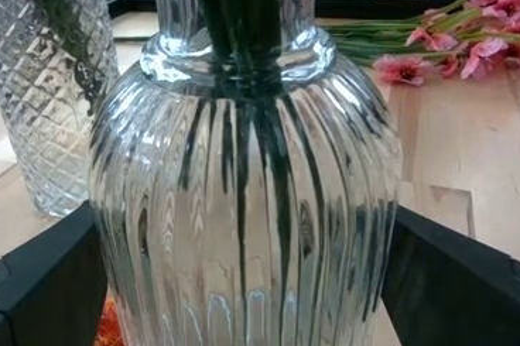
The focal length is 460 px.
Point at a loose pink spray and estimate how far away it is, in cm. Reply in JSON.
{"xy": [465, 31], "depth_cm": 31.9}
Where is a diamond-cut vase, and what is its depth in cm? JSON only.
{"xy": [34, 51], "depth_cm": 18.0}
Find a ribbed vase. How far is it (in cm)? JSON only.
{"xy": [247, 208], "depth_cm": 7.4}
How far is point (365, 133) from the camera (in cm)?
8.0
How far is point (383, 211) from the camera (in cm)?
8.4
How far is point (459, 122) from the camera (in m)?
0.260
